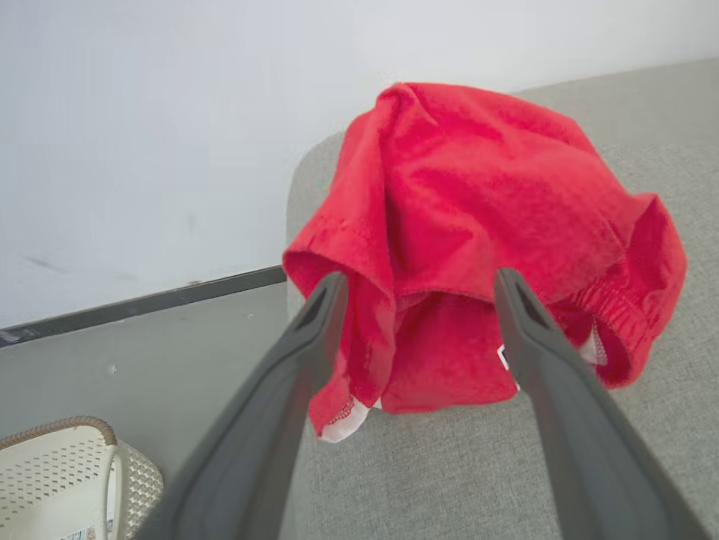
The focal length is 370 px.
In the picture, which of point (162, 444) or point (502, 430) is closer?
point (502, 430)

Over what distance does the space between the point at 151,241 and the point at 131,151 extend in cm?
18.8

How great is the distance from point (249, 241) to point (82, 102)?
0.303 metres

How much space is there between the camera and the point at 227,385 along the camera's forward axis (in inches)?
23.24

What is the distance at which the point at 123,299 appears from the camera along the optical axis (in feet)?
2.604

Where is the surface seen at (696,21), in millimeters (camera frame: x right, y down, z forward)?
(435, -324, 402)

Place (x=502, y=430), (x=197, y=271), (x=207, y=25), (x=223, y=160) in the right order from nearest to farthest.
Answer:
(x=502, y=430), (x=207, y=25), (x=223, y=160), (x=197, y=271)

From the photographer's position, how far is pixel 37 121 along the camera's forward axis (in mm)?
477

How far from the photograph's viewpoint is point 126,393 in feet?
2.014

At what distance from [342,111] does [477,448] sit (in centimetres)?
45.1

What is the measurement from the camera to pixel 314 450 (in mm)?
189

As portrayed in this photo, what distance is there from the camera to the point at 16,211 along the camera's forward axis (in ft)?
1.938

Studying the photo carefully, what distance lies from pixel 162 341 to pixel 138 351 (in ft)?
0.136

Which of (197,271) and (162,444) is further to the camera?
(197,271)

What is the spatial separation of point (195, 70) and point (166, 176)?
0.179 m

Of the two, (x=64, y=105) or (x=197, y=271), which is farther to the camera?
(x=197, y=271)

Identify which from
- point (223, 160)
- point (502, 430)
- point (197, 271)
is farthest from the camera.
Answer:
point (197, 271)

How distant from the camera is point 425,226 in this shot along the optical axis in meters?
0.147

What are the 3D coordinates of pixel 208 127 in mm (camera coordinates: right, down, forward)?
(-198, -188, 502)

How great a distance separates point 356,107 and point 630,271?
0.419 m

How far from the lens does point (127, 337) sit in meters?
0.681

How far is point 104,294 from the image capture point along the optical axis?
777mm

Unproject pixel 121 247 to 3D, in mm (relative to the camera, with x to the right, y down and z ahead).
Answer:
(-410, -40, 674)
